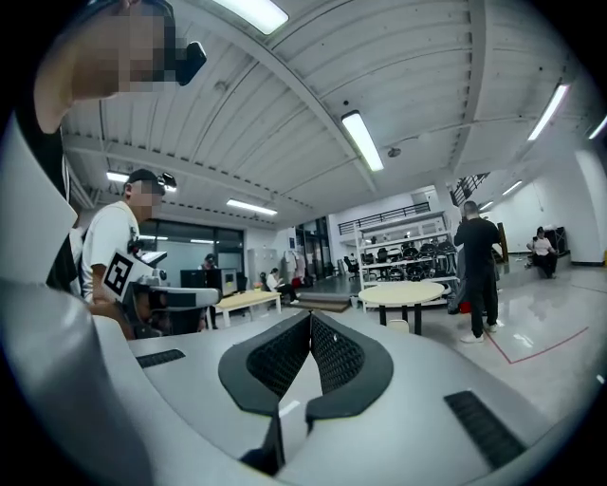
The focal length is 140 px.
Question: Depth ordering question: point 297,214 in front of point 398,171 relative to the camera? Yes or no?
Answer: no

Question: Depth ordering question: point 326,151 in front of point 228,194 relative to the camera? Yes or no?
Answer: yes

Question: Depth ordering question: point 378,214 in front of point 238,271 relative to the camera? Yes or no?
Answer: no

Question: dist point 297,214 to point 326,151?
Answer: 2.76m

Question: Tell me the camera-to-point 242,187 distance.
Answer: 2.46m

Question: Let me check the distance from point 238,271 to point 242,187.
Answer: 2.75m

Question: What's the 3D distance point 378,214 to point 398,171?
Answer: 5.69m

